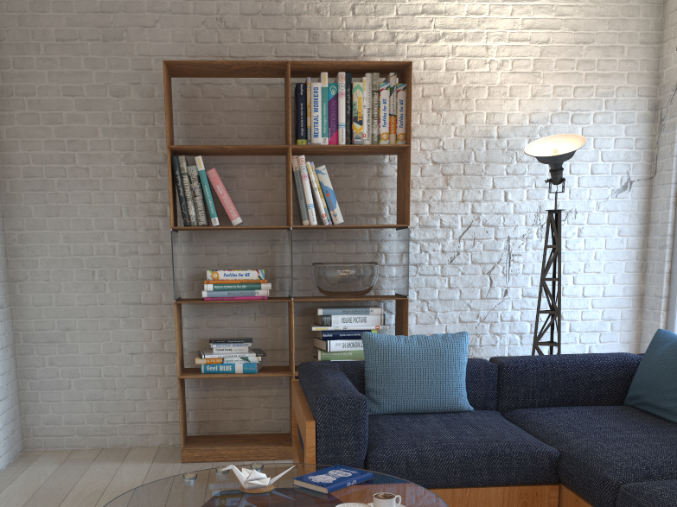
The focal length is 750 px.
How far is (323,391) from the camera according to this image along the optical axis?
2.97m

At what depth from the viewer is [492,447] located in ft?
9.85

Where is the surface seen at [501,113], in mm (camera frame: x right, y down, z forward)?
(969, -808, 4818)

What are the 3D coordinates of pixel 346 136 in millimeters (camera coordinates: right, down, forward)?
(38, -627, 4373)

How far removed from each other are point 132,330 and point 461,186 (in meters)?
2.18

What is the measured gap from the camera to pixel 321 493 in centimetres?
234

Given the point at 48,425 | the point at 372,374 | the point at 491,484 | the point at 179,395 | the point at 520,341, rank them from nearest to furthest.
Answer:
the point at 491,484, the point at 372,374, the point at 179,395, the point at 48,425, the point at 520,341

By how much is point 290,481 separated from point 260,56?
2891 millimetres

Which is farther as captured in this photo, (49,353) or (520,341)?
(520,341)

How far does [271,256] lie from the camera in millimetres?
4654

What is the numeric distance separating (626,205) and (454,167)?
1.11 meters

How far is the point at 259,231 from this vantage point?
465 centimetres

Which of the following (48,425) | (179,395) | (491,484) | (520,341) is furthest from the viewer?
(520,341)

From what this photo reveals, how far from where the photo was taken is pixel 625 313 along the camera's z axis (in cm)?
491

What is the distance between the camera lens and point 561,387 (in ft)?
12.4

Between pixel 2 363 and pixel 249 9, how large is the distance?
2461 mm

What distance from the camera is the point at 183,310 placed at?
4590mm

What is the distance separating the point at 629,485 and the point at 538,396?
50.2 inches

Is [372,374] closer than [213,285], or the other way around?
[372,374]

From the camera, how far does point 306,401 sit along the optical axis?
3.29 meters

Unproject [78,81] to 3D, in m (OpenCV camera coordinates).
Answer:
(-1.49, -0.96, 4.53)

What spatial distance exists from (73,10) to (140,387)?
217 centimetres
